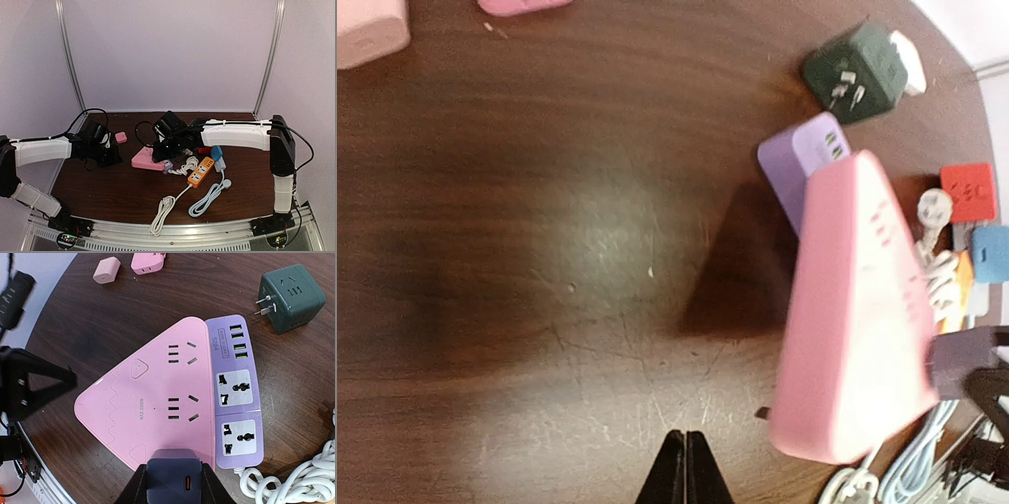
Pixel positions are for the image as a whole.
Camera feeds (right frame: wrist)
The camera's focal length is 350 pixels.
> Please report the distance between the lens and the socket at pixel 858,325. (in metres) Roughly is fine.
Estimated at 0.11 m.
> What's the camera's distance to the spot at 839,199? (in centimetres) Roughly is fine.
It's about 13 cm away.
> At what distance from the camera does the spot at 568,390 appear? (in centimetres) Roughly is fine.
I'd say 15 cm.
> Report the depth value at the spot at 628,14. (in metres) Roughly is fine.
Roughly 0.17 m.
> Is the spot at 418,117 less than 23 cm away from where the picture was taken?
Yes.
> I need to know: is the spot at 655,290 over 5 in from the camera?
Yes.
